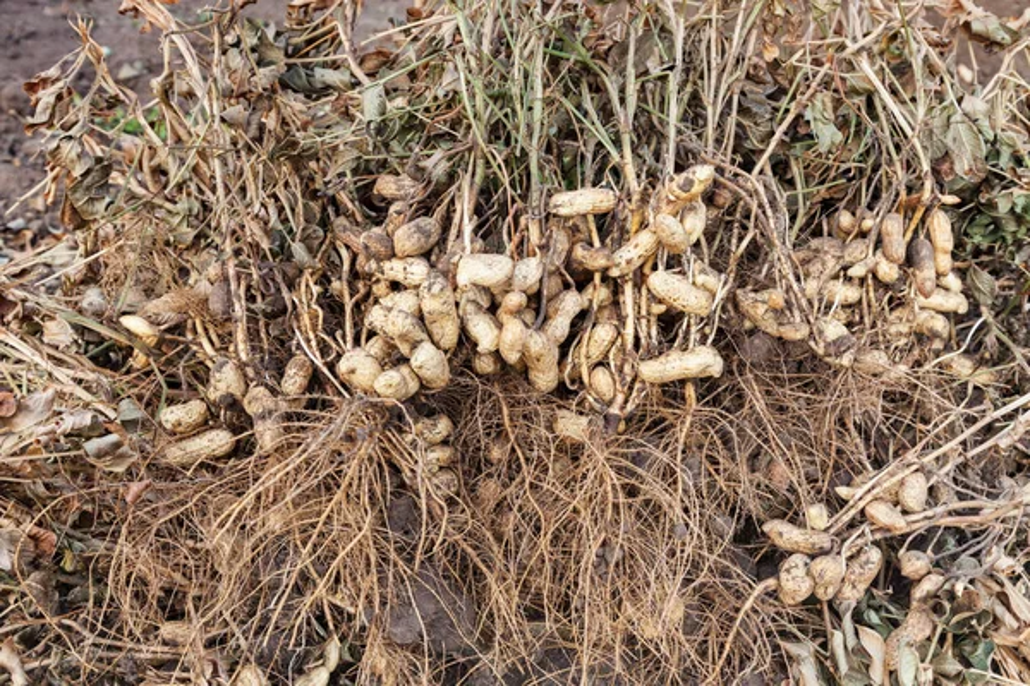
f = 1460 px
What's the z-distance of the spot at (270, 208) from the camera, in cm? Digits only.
75
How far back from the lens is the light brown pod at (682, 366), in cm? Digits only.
70
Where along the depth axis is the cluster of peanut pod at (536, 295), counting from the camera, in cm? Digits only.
72
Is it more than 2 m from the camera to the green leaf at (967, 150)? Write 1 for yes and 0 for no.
0
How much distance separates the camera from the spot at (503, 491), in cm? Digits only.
73
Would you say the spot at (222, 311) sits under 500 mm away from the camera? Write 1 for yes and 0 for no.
0
